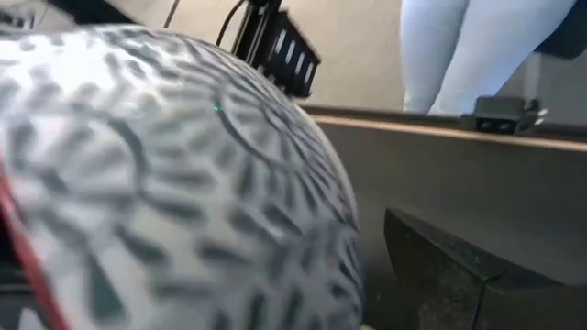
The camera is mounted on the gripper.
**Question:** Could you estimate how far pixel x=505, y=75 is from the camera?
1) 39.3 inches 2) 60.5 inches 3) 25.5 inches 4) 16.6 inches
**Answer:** 3)

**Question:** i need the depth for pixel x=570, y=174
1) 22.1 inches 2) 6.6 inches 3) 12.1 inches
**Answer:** 3)

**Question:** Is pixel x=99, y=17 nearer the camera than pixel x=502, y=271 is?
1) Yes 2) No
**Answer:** 2)

